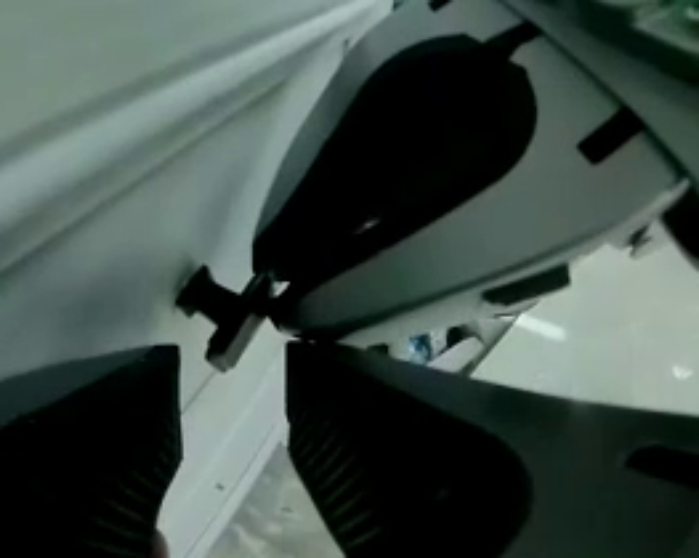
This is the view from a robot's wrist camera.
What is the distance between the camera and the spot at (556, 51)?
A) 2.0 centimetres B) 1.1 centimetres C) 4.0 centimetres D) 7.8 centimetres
D
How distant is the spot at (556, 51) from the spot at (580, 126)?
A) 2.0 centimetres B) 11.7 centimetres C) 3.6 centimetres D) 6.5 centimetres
A
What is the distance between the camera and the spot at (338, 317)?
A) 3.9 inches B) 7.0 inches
A
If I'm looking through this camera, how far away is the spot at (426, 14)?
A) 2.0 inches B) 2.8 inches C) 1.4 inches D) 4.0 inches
D
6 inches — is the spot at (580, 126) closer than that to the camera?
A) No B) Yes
B
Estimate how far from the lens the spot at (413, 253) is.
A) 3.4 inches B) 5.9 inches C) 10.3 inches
A
